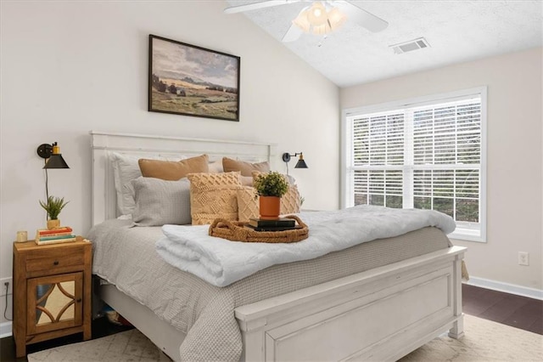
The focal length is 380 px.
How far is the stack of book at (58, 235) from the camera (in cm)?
252.0
